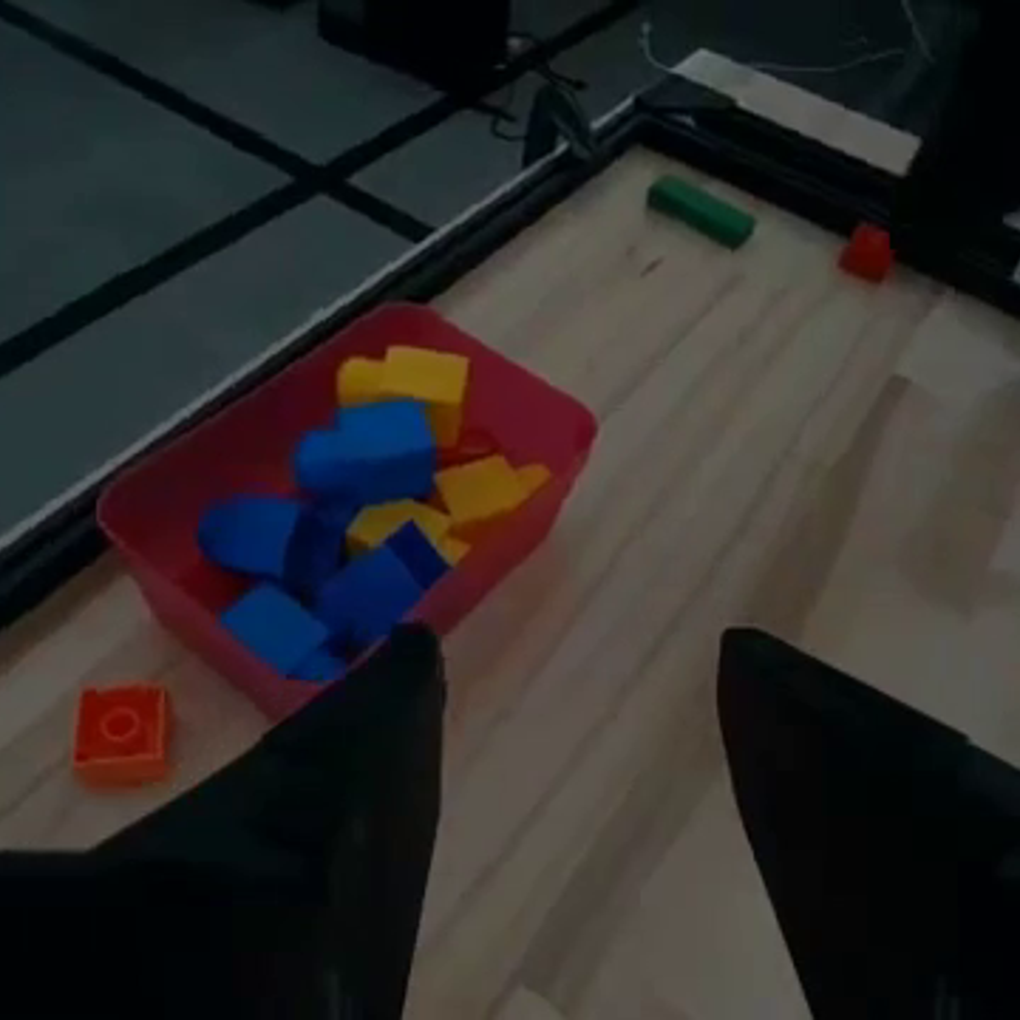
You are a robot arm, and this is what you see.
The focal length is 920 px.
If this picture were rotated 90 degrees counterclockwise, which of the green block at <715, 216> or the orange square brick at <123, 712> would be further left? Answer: the green block
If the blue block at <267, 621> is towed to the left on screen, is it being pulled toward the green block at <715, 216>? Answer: no
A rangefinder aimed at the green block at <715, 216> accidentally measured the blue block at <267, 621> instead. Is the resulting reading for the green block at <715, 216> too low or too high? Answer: too low
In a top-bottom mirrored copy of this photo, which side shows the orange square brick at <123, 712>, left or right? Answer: left
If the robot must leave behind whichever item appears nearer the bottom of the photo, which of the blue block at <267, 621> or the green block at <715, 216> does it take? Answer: the green block
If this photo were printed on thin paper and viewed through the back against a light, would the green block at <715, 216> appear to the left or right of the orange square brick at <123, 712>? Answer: left
